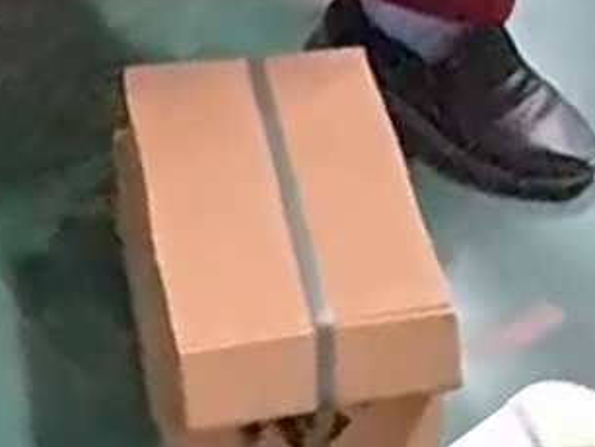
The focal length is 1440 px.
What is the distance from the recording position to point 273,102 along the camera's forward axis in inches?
35.82

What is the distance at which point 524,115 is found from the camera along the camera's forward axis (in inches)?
42.57

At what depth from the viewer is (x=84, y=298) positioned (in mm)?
992

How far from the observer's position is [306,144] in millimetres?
906

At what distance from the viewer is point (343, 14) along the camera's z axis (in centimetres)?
108.3

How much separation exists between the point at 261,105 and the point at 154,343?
18.6 centimetres

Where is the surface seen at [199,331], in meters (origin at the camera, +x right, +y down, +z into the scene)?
(-0.053, 0.058, 0.783)

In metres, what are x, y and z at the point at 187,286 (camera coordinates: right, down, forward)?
(-0.061, 0.035, 0.798)

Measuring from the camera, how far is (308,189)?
907 mm

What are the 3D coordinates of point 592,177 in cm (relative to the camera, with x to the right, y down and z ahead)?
(22.1, -3.5, 108.8)

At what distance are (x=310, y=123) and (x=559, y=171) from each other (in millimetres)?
257

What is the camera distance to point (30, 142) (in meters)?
1.065

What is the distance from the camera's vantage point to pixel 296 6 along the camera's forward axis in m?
1.194

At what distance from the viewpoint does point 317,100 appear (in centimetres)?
91.4

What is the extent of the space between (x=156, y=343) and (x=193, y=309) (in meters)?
0.029
